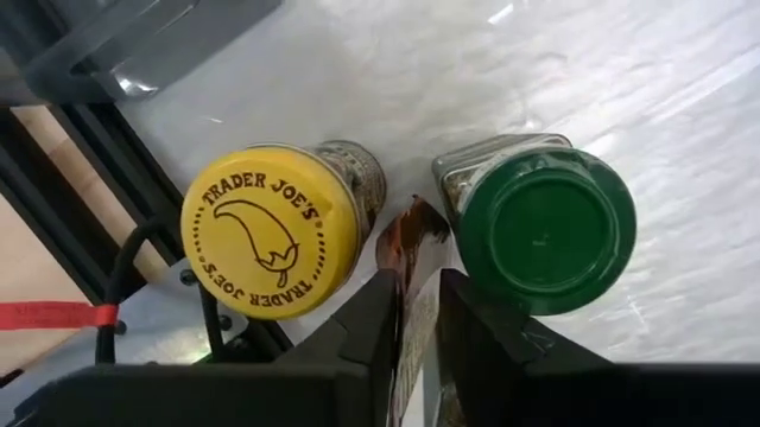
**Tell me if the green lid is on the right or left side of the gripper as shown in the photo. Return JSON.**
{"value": "right"}

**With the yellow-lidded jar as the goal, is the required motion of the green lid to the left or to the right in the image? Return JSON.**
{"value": "left"}

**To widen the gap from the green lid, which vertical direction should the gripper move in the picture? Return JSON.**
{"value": "down"}

